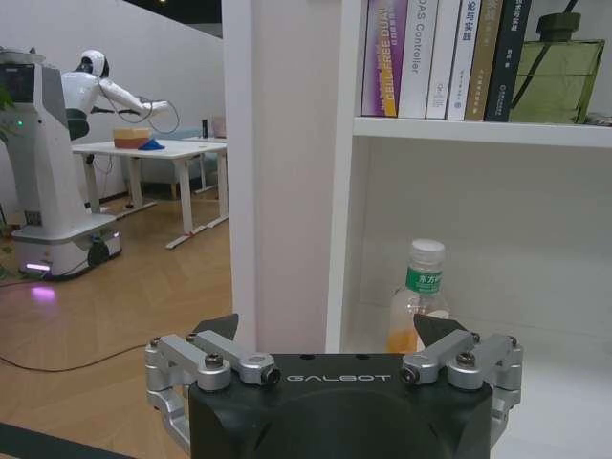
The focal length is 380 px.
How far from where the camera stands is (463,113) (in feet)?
1.347

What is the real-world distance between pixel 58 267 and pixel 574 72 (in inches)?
103.85

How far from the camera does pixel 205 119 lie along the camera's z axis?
4629 millimetres

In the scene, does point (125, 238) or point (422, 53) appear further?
point (125, 238)

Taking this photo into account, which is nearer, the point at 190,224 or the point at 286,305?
the point at 286,305

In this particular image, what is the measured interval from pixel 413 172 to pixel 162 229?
3.043 meters

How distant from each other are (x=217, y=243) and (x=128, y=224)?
973 mm

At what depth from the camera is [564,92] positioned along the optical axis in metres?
0.433

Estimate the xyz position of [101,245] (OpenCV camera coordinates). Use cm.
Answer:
(-140.5, 7.7, 255.4)

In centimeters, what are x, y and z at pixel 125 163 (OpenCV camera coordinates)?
(-194.5, -75.0, 400.4)

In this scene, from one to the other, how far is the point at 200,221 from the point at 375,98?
3.293m

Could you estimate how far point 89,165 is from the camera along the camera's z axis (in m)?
3.134

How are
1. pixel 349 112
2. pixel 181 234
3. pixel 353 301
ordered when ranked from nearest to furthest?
pixel 349 112 < pixel 353 301 < pixel 181 234

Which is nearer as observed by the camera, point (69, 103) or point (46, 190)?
point (46, 190)

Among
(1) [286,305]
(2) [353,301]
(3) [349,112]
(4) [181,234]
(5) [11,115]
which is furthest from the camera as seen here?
(4) [181,234]

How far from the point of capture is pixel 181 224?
11.348 ft

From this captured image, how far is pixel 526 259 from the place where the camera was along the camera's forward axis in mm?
623

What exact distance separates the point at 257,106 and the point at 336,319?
1.333ft

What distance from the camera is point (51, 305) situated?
2078 mm

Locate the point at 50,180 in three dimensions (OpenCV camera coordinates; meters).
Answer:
(-1.497, -0.313, 2.168)

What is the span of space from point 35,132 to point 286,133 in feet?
6.825

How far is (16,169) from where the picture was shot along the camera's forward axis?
7.059ft

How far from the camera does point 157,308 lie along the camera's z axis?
2.091 m
